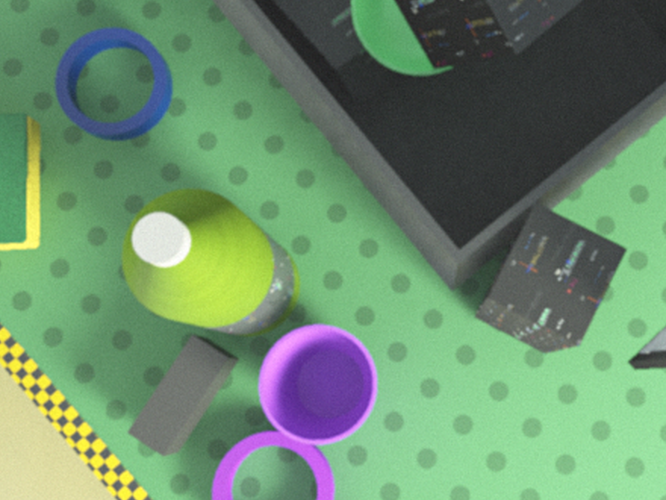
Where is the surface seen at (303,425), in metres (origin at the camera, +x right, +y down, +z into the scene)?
(-0.023, 0.141, 0.858)

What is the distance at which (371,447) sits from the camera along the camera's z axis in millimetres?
909

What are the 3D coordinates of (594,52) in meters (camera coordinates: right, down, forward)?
(0.236, -0.179, 0.930)

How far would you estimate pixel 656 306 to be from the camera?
0.900 meters

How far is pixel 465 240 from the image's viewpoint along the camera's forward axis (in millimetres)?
920

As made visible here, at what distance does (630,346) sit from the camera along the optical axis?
35.37 inches

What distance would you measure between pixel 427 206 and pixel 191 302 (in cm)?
30.7

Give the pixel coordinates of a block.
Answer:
[183,396]

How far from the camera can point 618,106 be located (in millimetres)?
922

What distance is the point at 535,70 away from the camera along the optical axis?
36.74 inches

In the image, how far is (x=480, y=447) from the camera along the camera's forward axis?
2.953 feet

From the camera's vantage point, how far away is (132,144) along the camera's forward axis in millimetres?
962

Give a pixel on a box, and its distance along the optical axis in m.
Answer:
(550, 282), 0.694 m
